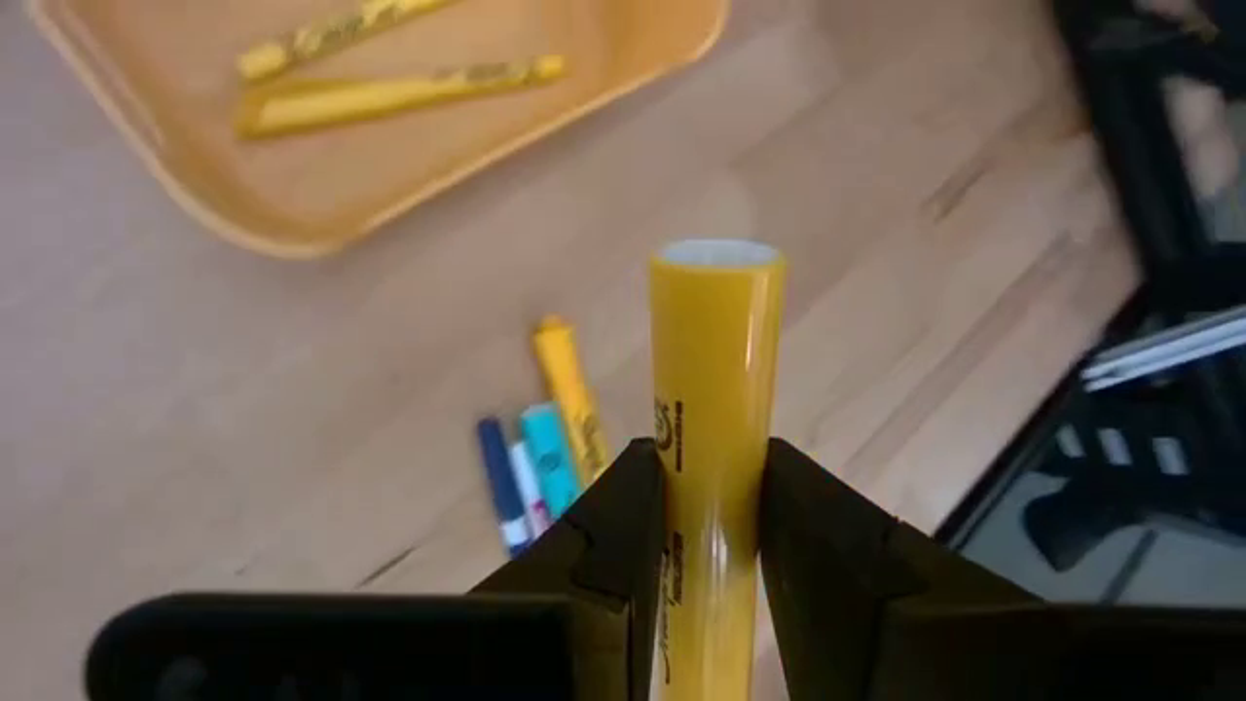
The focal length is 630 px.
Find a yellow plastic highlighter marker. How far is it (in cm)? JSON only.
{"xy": [322, 104], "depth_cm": 24.2}
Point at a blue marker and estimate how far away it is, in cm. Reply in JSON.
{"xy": [509, 507], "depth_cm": 28.2}
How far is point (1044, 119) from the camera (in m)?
0.456
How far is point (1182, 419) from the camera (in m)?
0.557
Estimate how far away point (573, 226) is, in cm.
30.0
